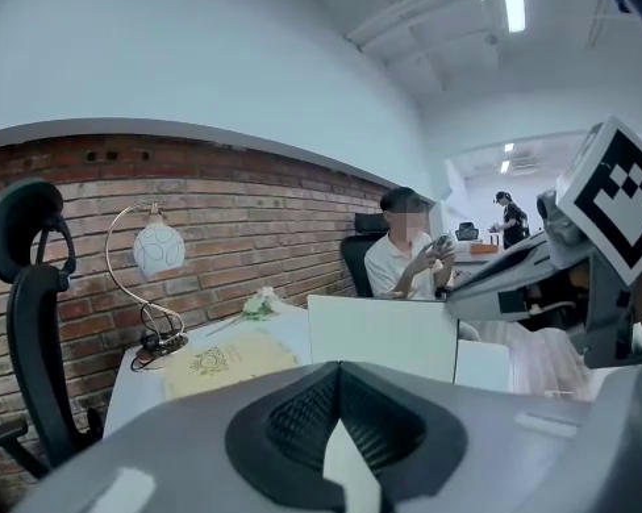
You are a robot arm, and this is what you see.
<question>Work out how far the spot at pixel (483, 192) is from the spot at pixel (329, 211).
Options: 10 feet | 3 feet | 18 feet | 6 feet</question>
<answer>18 feet</answer>
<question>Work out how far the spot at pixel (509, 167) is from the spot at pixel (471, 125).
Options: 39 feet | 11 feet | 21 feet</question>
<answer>11 feet</answer>
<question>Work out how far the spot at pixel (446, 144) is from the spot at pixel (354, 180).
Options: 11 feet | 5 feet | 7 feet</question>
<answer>7 feet</answer>
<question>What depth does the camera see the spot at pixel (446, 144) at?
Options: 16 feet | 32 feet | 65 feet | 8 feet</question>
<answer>8 feet</answer>
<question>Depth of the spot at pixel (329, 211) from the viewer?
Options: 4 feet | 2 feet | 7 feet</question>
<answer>4 feet</answer>
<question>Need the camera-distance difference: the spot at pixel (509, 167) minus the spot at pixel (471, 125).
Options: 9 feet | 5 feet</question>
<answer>5 feet</answer>
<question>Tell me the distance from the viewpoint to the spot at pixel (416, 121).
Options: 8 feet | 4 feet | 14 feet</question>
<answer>8 feet</answer>
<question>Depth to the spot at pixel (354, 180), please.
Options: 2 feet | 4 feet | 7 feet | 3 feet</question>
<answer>4 feet</answer>
